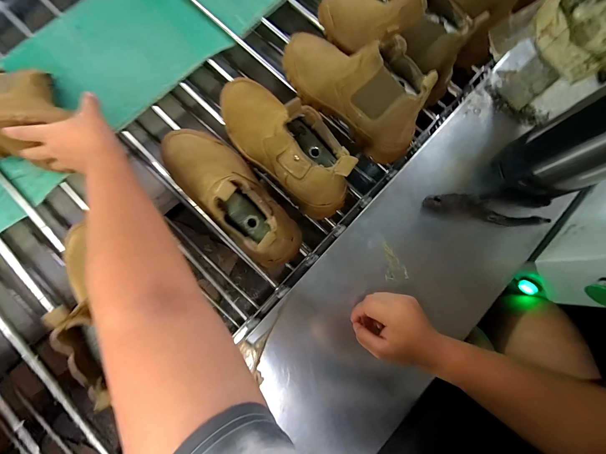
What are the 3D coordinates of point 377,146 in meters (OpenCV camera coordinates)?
(0.127, -0.138, 0.465)

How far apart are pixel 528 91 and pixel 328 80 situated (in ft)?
1.060

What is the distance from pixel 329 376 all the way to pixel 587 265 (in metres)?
0.468

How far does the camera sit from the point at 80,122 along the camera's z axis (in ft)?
1.188

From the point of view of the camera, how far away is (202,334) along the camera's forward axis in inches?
9.32

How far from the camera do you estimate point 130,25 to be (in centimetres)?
55.4

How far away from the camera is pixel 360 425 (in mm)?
534

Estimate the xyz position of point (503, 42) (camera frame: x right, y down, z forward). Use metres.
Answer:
(0.337, -0.309, 0.454)

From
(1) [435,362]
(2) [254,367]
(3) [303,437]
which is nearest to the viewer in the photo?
(1) [435,362]

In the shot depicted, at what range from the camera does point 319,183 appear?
1.204 ft

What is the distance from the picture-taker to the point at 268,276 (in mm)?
452

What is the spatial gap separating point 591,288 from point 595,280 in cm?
1.7

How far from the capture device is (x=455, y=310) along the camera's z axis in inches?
16.83

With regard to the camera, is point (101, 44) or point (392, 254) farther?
point (101, 44)

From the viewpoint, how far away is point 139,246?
0.273 meters

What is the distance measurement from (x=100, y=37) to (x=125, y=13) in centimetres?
7.2

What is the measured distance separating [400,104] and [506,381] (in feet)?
1.219

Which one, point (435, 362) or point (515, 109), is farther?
point (515, 109)

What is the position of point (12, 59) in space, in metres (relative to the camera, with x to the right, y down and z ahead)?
(-0.564, -0.325, 0.527)

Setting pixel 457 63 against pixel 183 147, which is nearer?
pixel 183 147

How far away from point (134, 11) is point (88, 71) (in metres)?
0.160

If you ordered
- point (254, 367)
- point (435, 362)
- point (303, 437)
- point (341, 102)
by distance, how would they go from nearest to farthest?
point (435, 362)
point (254, 367)
point (341, 102)
point (303, 437)

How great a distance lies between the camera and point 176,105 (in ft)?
2.842
